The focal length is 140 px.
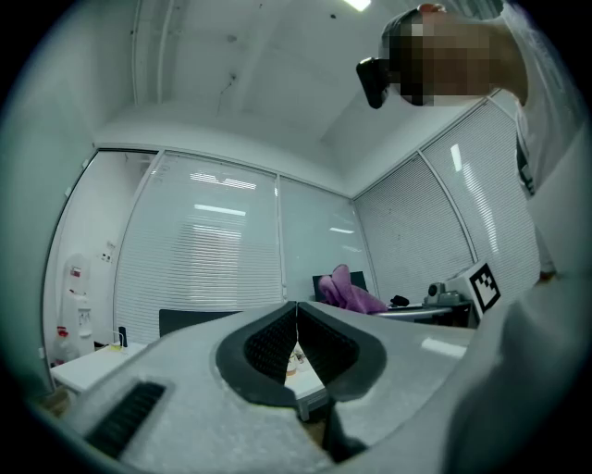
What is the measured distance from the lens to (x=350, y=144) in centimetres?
228.3

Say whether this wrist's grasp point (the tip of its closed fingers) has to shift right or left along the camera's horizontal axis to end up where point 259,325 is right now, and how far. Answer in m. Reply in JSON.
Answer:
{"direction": "left", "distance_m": 0.028}

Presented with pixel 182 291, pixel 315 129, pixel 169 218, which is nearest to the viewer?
pixel 182 291

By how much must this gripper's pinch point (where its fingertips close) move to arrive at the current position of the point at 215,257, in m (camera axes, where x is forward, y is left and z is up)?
(0.819, 0.598, -0.115)

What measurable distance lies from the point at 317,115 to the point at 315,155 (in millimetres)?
935

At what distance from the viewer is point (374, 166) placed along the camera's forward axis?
1.852 metres

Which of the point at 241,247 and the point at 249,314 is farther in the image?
the point at 241,247

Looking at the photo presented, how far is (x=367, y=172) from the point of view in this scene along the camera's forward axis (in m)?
1.959

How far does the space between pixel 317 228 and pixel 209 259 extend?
1.123m

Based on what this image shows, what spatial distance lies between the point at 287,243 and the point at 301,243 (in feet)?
0.505

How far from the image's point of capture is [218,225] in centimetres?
103.7

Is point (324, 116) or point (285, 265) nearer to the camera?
point (285, 265)

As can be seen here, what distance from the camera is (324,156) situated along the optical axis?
2.389 m

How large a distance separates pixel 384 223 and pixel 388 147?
44.82 inches

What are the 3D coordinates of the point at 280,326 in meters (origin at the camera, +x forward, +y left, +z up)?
(0.081, 0.010, -0.060)

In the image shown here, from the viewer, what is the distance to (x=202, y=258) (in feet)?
2.888

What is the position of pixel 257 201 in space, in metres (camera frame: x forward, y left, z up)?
(1.317, 0.374, 0.327)

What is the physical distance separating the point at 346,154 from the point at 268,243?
92.27 inches

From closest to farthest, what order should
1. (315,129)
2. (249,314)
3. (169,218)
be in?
(249,314) < (169,218) < (315,129)

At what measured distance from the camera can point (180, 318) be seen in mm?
641

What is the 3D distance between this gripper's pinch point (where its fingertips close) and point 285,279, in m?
1.065

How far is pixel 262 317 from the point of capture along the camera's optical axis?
7.8 centimetres

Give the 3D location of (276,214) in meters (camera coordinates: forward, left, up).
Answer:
(1.361, 0.196, 0.203)

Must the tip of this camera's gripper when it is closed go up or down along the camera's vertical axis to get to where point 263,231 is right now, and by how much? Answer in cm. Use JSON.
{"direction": "up", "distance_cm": 7.9}

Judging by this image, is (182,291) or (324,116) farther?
(324,116)

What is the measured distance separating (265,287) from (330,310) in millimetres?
1030

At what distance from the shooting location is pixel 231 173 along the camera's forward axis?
1299mm
